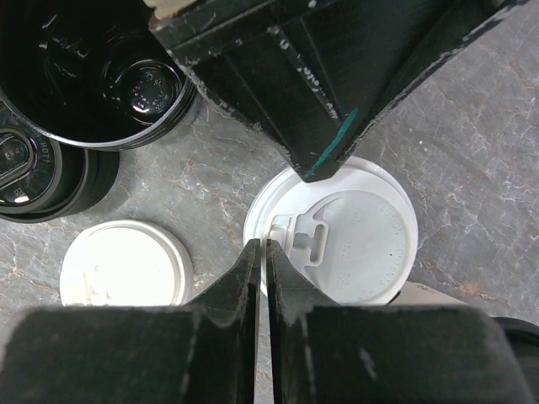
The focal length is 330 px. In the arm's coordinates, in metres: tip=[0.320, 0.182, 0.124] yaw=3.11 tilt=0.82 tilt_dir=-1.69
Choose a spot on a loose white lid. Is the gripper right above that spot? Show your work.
Loose white lid: pixel (126, 265)
Where the gripper would land: (263, 248)
Offset right in the image ≈ -0.089 m
Offset up in the image ≈ -0.028 m
Image right, in the arm's axes = (cos(yaw), sin(yaw)) = (cos(3.11), sin(3.11)) = (-1.000, 0.032)
Image up, in the arm's axes = (-sin(yaw), cos(yaw)) = (-0.032, -1.000)
Move = offset right × image right + offset up × image up = -0.089 × (-1.000, 0.032) + (-0.028) × (-0.032, -1.000) = (0.090, 0.025) m
New position = tip + move = (0.320, 0.182) + (0.090, 0.025) = (0.410, 0.207) m
Distance to move = √(0.090² + 0.025²) = 0.093 m
Lined up (within 0.02 m)? 0.093 ≥ 0.02, so no
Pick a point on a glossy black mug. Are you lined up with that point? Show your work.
Glossy black mug: pixel (93, 76)
Where the gripper would land: (263, 248)
Offset right in the image ≈ -0.099 m
Offset up in the image ≈ 0.096 m
Image right, in the arm's axes = (cos(yaw), sin(yaw)) = (cos(3.11), sin(3.11)) = (-1.000, 0.032)
Image up, in the arm's axes = (-sin(yaw), cos(yaw)) = (-0.032, -1.000)
Move = offset right × image right + offset up × image up = -0.099 × (-1.000, 0.032) + 0.096 × (-0.032, -1.000) = (0.096, -0.099) m
New position = tip + move = (0.320, 0.182) + (0.096, -0.099) = (0.416, 0.083) m
Distance to move = √(0.096² + (-0.099)²) = 0.138 m
Lined up (within 0.02 m)? 0.138 ≥ 0.02, so no
